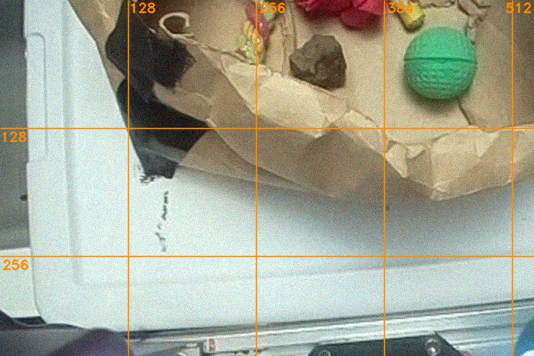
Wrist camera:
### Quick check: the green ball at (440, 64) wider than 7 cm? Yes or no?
No.

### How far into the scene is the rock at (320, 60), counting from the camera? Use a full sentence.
From the viewpoint of this photo, the rock at (320, 60) is 26.5 cm away.

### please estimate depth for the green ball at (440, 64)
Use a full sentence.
The scene depth at the green ball at (440, 64) is 25.7 cm.

